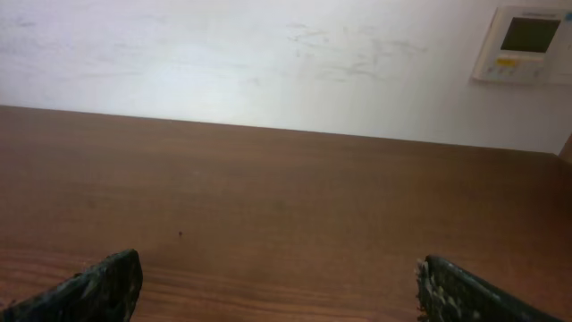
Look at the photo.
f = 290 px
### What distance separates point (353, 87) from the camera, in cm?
58.2 cm

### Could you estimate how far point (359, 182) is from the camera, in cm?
47.0 cm

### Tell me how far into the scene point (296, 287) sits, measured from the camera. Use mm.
288 mm

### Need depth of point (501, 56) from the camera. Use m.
0.524 m

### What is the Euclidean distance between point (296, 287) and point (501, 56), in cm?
55.1 cm

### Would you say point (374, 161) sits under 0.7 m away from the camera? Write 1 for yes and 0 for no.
1

